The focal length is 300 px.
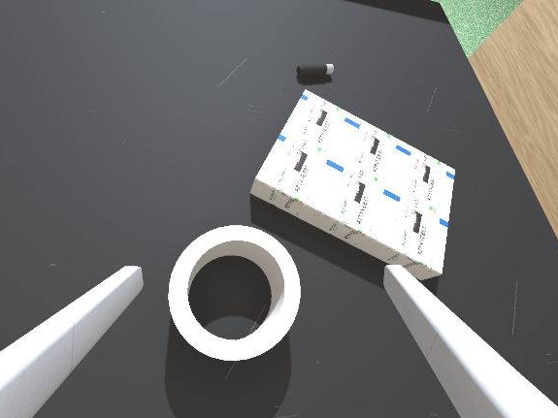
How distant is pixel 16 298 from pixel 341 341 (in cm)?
27.4

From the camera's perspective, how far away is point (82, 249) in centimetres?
26.3

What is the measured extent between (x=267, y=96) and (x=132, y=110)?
16.2 cm

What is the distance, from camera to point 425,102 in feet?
1.538

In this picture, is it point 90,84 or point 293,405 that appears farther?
point 90,84

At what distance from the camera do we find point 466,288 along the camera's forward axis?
13.66 inches

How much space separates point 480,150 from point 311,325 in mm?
385

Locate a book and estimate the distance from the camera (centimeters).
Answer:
(360, 186), 32.7 centimeters

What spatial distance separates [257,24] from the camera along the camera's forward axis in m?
0.442

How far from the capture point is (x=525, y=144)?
25.43 inches

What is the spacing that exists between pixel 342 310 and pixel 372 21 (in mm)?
502

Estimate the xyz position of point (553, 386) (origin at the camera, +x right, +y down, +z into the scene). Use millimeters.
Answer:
(299, 193, 325)

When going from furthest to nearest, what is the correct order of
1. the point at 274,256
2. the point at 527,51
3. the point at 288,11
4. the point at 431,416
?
1. the point at 527,51
2. the point at 288,11
3. the point at 431,416
4. the point at 274,256

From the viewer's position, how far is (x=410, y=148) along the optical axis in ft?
1.216

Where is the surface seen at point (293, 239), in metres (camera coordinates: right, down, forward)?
(0.016, 0.032, 0.317)

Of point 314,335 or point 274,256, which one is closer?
point 274,256

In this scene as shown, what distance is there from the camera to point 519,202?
43.0 cm

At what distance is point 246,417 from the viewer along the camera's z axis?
24.5cm
